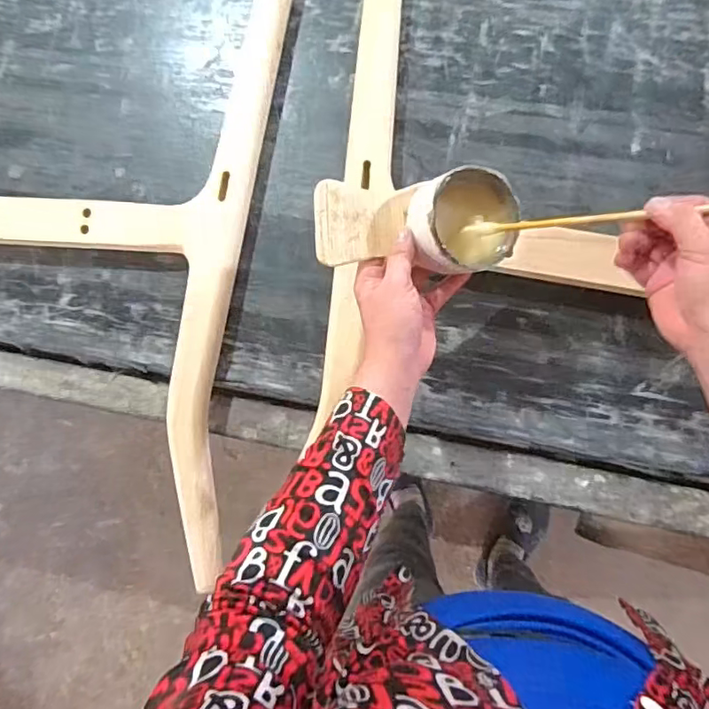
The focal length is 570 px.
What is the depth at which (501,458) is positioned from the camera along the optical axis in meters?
0.61

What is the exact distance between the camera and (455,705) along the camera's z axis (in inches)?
10.05

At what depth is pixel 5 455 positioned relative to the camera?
144.1cm

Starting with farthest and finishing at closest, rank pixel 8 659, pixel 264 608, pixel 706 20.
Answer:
pixel 8 659 → pixel 706 20 → pixel 264 608

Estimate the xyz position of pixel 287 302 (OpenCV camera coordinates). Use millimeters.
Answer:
(-75, -59, 632)

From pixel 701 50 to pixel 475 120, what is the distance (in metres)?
0.24

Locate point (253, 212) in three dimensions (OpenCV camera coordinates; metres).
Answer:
(-0.116, -0.163, 0.645)

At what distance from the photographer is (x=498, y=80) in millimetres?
623

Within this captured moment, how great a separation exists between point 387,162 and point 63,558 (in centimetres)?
130.1

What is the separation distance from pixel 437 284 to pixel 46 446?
4.215ft

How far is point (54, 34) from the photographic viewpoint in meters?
0.70

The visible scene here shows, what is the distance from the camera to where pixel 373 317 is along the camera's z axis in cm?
45.8

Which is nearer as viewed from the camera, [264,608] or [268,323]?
[264,608]

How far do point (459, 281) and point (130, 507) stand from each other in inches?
45.88

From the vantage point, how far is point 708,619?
1128mm

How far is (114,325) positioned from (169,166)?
200 mm

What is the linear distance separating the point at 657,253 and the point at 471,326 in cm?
20.7

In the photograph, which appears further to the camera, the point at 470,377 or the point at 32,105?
the point at 32,105

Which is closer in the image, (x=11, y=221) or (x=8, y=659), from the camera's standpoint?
(x=11, y=221)

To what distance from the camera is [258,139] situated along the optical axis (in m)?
0.64

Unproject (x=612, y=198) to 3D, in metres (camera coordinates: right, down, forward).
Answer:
(0.272, -0.166, 0.604)

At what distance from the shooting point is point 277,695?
0.30 m

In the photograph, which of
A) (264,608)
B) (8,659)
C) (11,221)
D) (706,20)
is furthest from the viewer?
(8,659)
